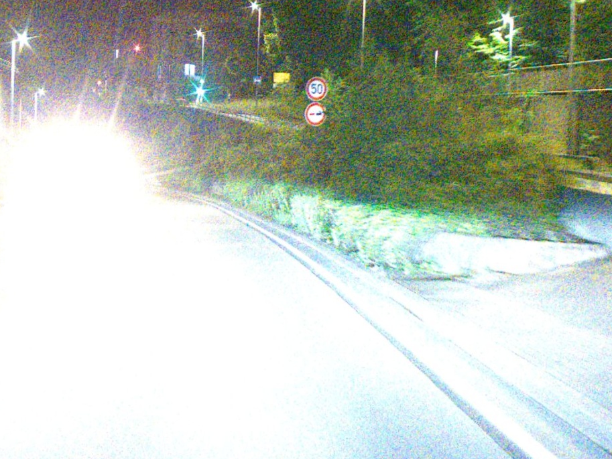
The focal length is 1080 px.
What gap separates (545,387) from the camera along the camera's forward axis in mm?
7435

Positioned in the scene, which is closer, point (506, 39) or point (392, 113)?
point (392, 113)

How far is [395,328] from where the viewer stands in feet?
34.1

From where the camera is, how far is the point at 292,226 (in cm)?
2525

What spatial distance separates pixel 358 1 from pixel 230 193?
107ft

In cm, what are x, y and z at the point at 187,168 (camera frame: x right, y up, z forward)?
(-741, 361, 6717)

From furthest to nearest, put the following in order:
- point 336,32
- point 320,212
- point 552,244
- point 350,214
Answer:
point 336,32
point 320,212
point 350,214
point 552,244

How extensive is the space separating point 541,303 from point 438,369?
2802 mm

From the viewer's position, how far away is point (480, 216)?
47.0 feet

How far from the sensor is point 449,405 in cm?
721

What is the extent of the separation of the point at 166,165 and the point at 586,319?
67875mm

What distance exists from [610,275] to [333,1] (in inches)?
2687

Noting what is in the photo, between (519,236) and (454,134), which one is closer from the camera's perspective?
(519,236)

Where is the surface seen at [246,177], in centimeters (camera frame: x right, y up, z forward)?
(-222, 184, 4037)

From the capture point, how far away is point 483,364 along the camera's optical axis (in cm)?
864

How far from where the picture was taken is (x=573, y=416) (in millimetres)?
6790

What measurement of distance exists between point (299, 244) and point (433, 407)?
14.5 m

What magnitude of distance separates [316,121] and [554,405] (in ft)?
70.7

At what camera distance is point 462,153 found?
17115 mm

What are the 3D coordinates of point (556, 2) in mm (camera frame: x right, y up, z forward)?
(13214, 11472, 57413)

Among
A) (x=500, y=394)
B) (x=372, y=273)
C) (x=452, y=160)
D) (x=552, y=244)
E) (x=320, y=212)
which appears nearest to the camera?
(x=500, y=394)

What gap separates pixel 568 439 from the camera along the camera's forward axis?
6276mm

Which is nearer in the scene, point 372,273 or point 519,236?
point 519,236
